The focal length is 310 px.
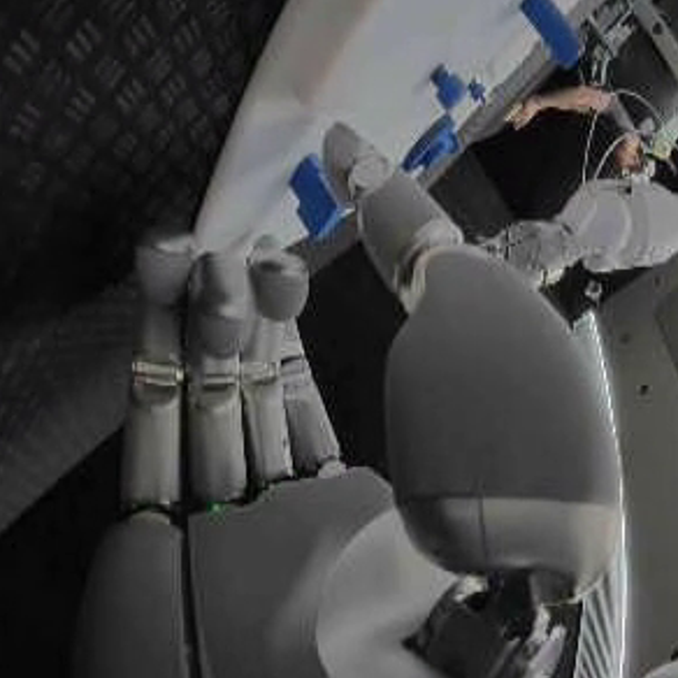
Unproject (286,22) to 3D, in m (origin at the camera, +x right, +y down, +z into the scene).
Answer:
(-0.013, -0.061, 0.059)

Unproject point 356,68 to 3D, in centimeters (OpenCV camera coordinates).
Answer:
(0.4, -5.7, 7.0)

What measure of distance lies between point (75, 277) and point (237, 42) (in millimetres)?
71

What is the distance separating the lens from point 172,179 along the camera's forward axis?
8.0cm

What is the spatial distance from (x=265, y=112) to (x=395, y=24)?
0.042 m

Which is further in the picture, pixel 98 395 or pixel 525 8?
pixel 98 395

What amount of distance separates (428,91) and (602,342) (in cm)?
302.1

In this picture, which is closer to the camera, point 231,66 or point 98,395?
point 231,66

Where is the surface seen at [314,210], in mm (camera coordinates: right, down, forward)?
(-10, -43, 127)

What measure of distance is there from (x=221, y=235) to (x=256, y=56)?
0.226ft

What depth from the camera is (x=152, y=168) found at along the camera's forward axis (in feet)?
0.228

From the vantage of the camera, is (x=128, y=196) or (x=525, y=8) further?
(x=525, y=8)

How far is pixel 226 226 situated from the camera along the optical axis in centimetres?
12.1

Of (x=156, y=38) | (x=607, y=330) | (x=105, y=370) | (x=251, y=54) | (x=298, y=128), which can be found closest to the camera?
(x=156, y=38)

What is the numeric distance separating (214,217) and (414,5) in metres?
0.087

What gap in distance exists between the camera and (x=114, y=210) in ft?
0.226

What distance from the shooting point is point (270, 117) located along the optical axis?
0.083 m

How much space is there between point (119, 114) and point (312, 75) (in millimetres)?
45

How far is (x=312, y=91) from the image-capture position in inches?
2.60

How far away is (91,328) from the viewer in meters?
0.100

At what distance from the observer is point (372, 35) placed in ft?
0.201

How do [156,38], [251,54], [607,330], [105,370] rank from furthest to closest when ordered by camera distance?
[607,330]
[105,370]
[251,54]
[156,38]

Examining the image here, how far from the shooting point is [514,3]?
10.1 cm
